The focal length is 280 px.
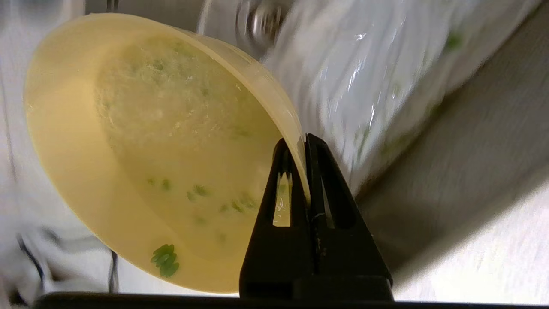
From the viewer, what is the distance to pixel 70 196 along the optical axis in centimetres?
16.0

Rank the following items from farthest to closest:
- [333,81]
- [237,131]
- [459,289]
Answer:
1. [333,81]
2. [459,289]
3. [237,131]

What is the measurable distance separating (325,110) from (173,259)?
0.32 meters

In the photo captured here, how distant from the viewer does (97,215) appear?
0.17 metres

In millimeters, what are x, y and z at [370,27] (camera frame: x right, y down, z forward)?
(123, -167, 358)

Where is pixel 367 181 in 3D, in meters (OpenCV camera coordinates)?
(0.152, 0.043, 0.456)

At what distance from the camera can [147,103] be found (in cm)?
16.1

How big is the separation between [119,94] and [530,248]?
316 millimetres

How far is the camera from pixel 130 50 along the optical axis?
138mm

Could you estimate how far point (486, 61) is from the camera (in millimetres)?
338

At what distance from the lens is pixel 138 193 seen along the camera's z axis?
0.18 meters

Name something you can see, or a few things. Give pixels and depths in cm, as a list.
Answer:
- pale-yellow bowl (85, 171): 16.5 cm

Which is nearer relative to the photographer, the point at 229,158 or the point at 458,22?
the point at 229,158

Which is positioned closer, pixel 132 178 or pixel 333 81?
pixel 132 178

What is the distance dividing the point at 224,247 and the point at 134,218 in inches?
2.48

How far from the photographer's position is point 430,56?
1.161 feet

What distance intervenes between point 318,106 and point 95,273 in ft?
1.45

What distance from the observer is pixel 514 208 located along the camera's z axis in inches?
8.21
